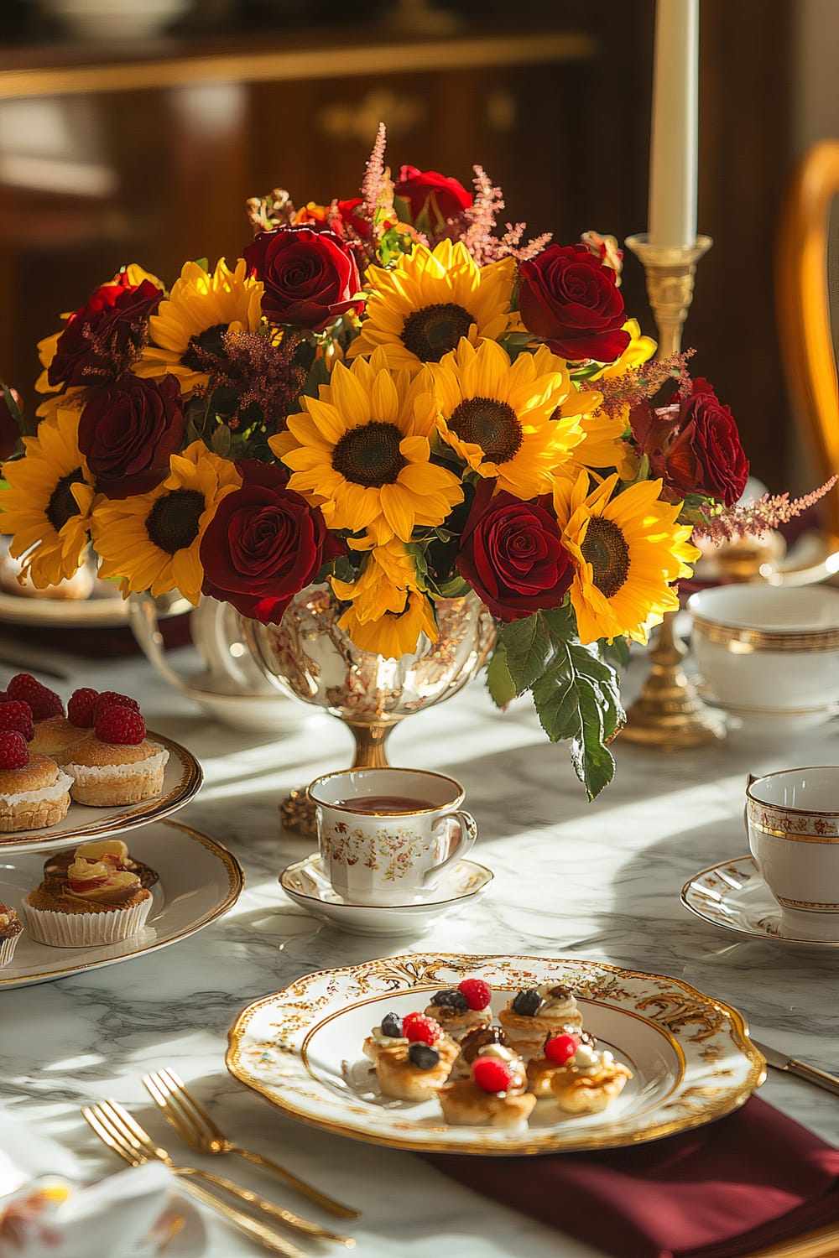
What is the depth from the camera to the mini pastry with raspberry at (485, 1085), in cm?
150.8
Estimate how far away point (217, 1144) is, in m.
1.527
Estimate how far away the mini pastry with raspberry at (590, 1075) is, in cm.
152.0
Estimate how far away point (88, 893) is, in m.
1.702
